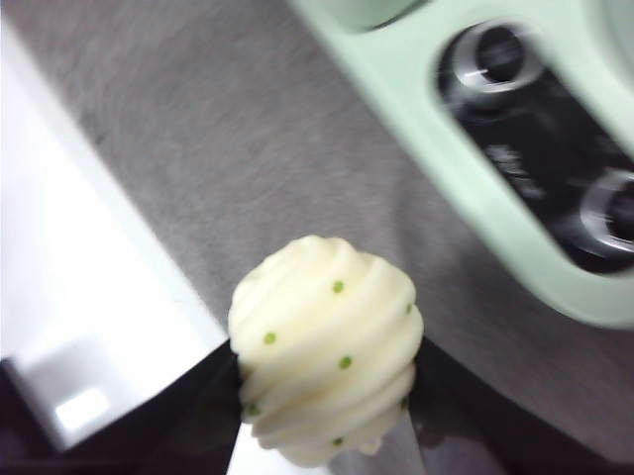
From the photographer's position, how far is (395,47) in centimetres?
21.4

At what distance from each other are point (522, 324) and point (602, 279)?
63mm

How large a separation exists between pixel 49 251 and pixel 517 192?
278 millimetres

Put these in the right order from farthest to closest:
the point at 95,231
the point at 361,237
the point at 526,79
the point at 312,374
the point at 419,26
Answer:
the point at 95,231
the point at 361,237
the point at 419,26
the point at 526,79
the point at 312,374

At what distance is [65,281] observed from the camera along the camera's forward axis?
0.28 m

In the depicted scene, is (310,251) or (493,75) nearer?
(310,251)

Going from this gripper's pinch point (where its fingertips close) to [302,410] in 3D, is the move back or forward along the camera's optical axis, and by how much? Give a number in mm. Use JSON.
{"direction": "back", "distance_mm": 28}

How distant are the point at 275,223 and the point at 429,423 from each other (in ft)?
0.62

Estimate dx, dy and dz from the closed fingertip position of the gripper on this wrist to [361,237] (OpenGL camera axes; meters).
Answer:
(0.020, 0.029, -0.141)

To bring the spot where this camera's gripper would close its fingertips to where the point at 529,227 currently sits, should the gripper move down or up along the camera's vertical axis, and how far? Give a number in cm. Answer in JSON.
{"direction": "up", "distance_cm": 3.4}

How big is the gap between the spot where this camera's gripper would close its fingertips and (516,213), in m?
0.12

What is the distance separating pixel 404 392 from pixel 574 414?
19.3 cm

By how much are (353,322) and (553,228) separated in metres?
0.14

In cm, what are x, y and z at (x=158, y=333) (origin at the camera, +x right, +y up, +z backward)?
(-10.2, -6.0, -27.4)

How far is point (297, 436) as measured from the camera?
0.321ft

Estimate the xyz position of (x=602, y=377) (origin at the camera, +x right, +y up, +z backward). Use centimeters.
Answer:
(15.0, -7.7, -24.2)

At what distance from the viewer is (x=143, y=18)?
0.968ft

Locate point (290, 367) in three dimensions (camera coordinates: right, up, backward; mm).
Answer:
(-7, -28, -94)

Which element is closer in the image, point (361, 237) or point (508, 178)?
point (508, 178)

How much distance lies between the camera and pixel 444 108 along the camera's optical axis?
20.8 centimetres

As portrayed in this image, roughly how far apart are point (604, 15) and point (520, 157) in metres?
0.07

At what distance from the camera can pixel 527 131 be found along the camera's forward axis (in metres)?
0.20

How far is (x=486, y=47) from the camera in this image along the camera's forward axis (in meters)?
0.19

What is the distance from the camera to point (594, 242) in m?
0.18

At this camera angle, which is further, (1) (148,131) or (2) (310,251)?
(1) (148,131)

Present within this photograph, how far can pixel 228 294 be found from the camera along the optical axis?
0.890ft

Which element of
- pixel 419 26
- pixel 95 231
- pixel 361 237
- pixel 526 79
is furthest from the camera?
pixel 95 231
